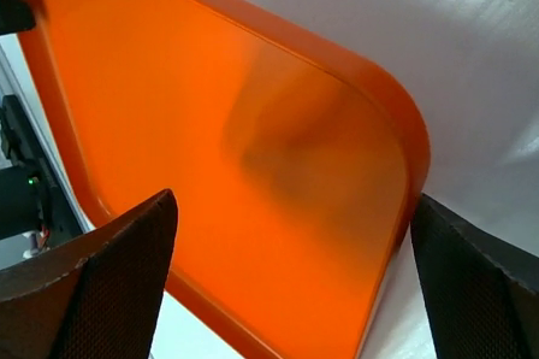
Prompt: Please report the distance between the fingertips and the orange lid at column 288, row 143. Reply in plain English.
Response: Straight-line range from the fingertips to the orange lid at column 288, row 143: 1.9 cm.

